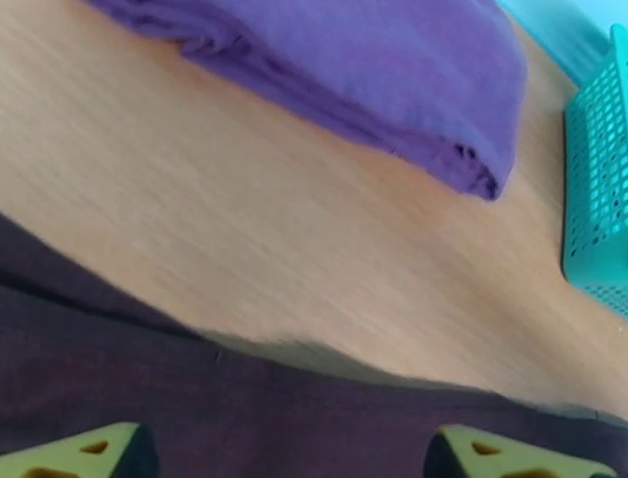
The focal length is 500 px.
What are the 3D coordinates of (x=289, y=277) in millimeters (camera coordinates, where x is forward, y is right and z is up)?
(272, -13, -21)

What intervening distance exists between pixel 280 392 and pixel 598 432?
0.291 metres

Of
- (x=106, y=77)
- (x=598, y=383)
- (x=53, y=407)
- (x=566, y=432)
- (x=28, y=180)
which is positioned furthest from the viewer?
(x=598, y=383)

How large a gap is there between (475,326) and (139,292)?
217mm

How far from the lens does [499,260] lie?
345mm

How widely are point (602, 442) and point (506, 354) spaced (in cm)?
15.0

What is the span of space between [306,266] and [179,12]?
0.162 m

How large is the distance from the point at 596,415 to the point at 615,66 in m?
0.303

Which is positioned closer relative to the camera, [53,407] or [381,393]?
[53,407]

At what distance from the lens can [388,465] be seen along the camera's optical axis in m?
0.263

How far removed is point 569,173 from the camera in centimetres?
40.5

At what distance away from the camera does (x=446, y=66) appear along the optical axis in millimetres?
326

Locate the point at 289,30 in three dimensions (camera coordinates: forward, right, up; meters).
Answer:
(0.275, -0.014, 0.123)

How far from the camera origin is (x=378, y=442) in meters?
0.264

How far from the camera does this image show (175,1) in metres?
0.248

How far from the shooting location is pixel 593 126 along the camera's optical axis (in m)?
0.379

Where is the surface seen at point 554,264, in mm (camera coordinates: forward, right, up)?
(374, 200, -23)

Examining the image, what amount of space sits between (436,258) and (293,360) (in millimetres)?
121

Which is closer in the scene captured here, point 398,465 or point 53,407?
point 53,407

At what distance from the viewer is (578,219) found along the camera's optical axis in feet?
1.216

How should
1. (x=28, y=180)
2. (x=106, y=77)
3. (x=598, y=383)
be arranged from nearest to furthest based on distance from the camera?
1. (x=28, y=180)
2. (x=106, y=77)
3. (x=598, y=383)

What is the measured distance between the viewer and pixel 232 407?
237 mm
